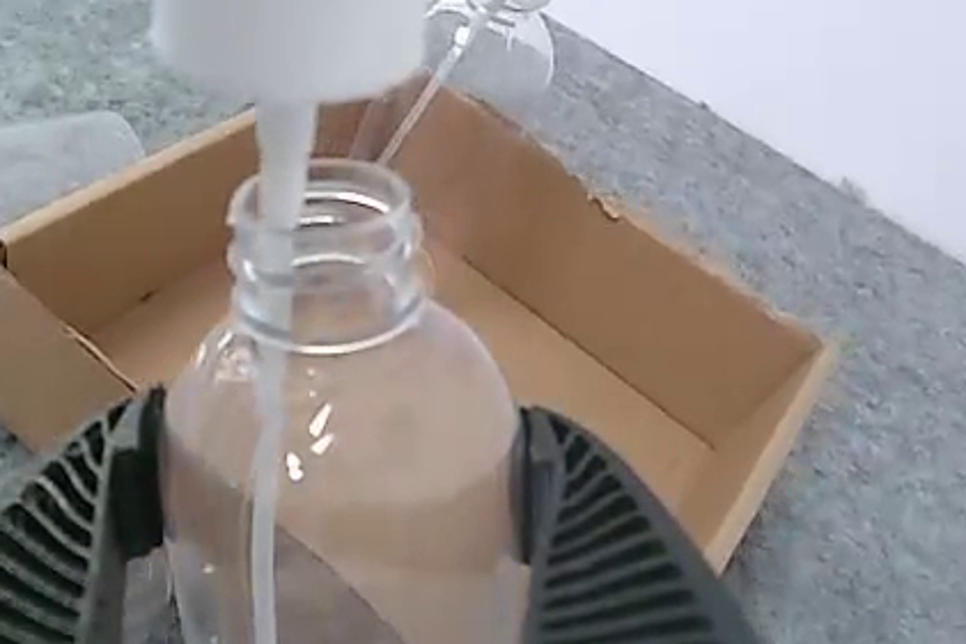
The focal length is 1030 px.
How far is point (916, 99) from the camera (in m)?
0.43
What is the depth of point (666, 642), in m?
0.09
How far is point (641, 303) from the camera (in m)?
0.31
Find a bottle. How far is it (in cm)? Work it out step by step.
Location: (398, 580)
Endpoints: (164, 461), (510, 461)
Span in the image = 510 − 164 = 346 px
Actual span ≈ 3.7 cm
Distance = focal length × actual span ÷ span in the image = 1030 × 3.7 ÷ 346 = 11.0 cm
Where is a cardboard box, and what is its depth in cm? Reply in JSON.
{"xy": [613, 328], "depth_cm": 31.5}
